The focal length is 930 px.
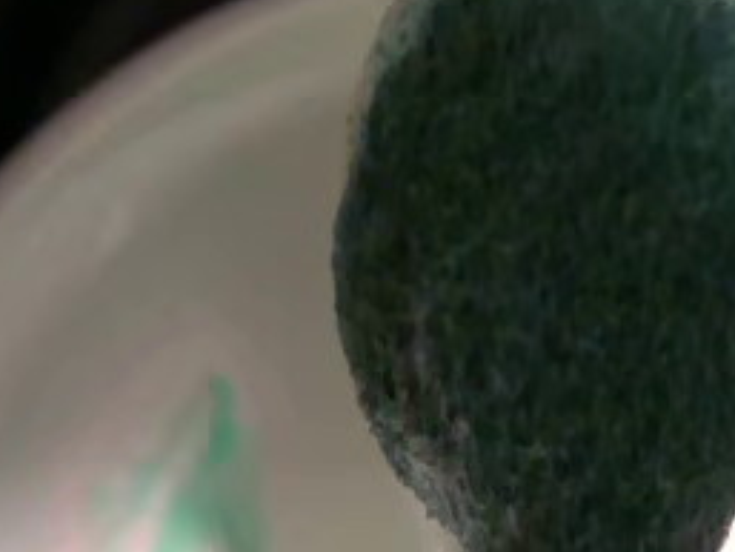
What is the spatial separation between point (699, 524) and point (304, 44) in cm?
9.4

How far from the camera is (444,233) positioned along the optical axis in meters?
0.072

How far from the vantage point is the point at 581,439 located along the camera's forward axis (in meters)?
0.069

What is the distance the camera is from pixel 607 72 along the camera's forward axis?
6.9 cm

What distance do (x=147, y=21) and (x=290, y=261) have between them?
38mm

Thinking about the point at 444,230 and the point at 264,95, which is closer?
the point at 444,230

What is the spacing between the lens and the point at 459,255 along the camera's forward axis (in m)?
0.072

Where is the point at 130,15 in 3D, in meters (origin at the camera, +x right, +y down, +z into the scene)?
(-0.031, -0.035, 0.134)

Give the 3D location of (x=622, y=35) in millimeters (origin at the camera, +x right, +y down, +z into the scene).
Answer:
(19, -19, 69)

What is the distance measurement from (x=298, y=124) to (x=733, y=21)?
8.0 cm

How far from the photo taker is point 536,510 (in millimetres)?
69

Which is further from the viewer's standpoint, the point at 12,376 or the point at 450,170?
the point at 12,376

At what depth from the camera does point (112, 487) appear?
138mm

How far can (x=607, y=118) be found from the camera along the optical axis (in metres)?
0.069

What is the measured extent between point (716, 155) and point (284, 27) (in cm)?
8.3

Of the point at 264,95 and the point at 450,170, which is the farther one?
the point at 264,95

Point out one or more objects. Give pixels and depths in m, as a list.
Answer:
- dark green sponge (619, 276): 0.069 m

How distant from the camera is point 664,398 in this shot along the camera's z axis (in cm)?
6.8
